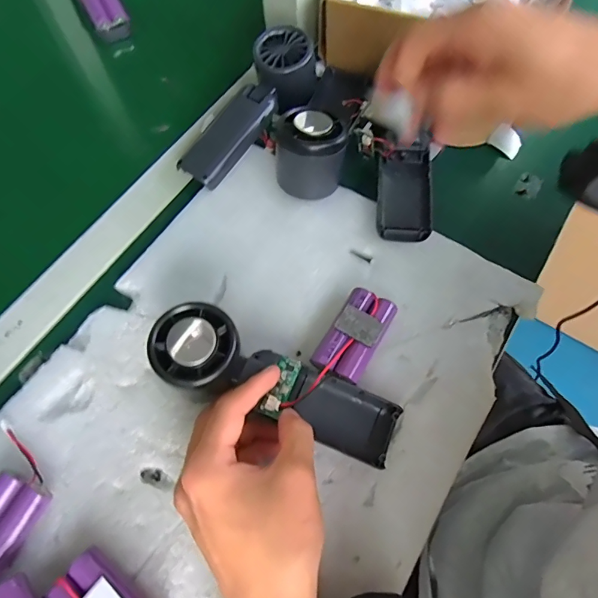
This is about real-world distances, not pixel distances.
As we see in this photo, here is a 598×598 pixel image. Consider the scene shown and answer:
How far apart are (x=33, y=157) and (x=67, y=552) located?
542mm

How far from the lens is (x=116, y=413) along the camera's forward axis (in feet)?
1.000

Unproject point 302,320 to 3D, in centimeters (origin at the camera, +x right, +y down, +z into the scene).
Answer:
(0.3, 1.7, 33.3)

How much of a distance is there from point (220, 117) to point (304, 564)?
1.133 ft

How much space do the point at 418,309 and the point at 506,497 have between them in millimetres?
225

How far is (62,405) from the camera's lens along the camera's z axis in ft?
1.006

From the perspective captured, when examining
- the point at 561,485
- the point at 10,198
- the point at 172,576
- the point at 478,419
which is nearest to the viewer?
the point at 172,576

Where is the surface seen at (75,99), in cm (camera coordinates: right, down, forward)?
(-31.8, -28.5, 62.5)

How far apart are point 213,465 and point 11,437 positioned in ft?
0.536

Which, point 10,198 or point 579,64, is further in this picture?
point 10,198

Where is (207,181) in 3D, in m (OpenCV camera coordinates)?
(-0.078, -0.100, 0.373)

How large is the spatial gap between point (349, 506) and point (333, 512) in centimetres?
1.1

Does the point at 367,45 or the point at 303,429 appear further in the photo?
the point at 367,45

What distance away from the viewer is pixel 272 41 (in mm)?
390

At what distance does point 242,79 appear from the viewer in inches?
17.13

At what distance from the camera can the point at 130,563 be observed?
0.862ft

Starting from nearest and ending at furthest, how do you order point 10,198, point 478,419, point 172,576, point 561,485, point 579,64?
point 579,64 < point 172,576 < point 478,419 < point 561,485 < point 10,198

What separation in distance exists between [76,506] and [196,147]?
28.7cm

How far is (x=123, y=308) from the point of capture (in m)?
0.339

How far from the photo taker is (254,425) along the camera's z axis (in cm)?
28.8

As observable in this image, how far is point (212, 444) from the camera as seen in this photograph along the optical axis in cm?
23.2

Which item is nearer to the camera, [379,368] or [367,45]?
[379,368]

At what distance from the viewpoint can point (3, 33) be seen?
0.569 m
